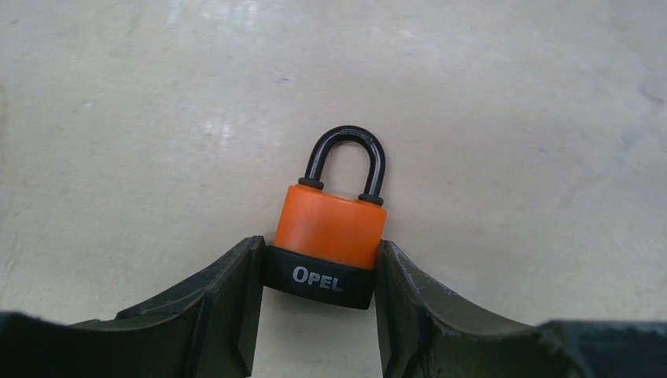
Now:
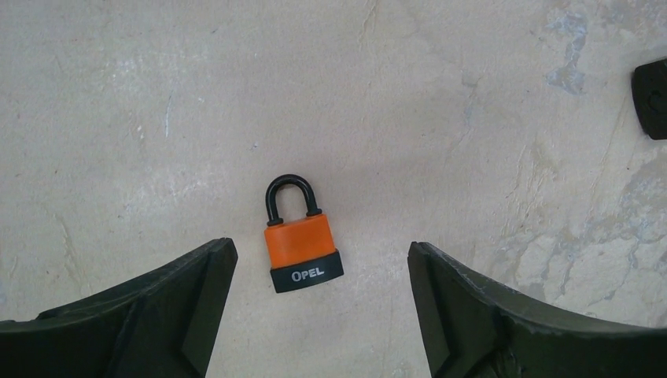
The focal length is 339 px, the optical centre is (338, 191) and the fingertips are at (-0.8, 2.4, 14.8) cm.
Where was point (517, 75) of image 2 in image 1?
out of view
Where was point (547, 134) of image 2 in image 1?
out of view
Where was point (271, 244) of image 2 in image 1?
[289, 209]
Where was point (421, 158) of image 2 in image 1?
[524, 185]
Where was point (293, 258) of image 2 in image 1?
[308, 246]
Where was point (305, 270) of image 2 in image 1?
[317, 273]
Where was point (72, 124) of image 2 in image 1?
out of view
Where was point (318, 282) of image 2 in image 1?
[327, 300]
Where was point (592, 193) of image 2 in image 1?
out of view
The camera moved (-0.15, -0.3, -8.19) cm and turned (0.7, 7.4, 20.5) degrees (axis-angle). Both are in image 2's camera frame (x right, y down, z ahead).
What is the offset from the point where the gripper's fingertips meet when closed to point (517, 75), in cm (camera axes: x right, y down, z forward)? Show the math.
Same point in image 1: out of view, so can't triangulate
Depth ≈ 24.3 cm
Right of the camera = (x − centre x) × depth / focal length = (517 − 338) × 24.3 / 339 = 12.8 cm
Down from the camera = (y − centre y) × depth / focal length = (75 − 191) × 24.3 / 339 = -8.3 cm
From the fingertips = (right, down, depth) − fingertips = (12.8, -8.3, 24.3) − (-0.8, 2.4, 14.8) = (13.6, -10.7, 9.5) cm
Between the fingers? no
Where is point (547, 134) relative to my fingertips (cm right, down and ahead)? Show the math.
Same point in image 1: out of view, so can't triangulate
Depth ≈ 25.0 cm
Right of the camera ≈ 15.6 cm
Down from the camera ≈ -4.3 cm
From the fingertips = (right, down, depth) − fingertips = (15.6, -4.3, 25.0) − (-0.8, 2.4, 14.8) = (16.4, -6.7, 10.2) cm
Between the fingers? no
